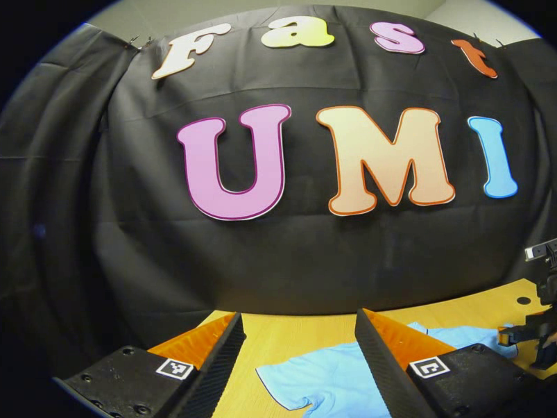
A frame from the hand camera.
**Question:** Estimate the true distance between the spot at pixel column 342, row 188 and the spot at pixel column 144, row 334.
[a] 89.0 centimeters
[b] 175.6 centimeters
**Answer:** a

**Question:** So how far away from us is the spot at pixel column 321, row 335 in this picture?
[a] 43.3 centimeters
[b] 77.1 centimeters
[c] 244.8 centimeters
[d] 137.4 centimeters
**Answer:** a

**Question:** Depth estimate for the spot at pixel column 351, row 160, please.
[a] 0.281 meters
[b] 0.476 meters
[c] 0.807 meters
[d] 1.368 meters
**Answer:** b

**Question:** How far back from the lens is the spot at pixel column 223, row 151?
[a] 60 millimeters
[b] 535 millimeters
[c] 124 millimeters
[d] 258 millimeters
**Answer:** b

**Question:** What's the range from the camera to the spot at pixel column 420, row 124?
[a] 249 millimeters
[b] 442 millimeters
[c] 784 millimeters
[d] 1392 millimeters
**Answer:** b

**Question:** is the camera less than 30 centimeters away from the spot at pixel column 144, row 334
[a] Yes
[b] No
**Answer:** b

